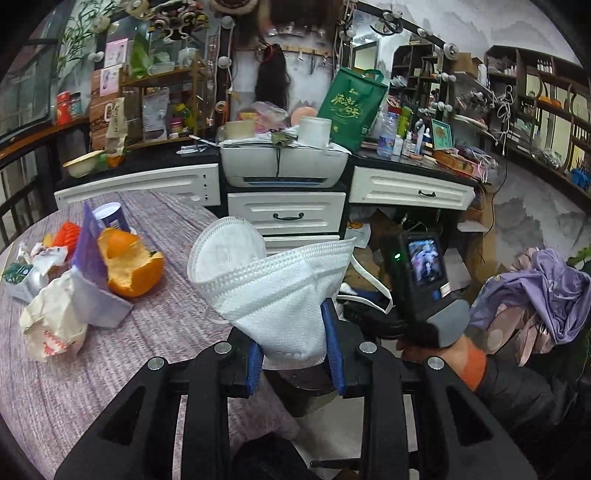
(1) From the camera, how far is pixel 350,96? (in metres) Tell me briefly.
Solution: 0.686 m, roughly.
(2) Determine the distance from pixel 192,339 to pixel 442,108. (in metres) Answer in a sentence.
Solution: I'd say 1.584 m.
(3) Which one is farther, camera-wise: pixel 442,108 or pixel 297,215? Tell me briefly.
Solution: Pixel 442,108, by depth.
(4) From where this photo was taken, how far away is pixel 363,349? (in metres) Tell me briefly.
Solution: Close to 0.075 m.
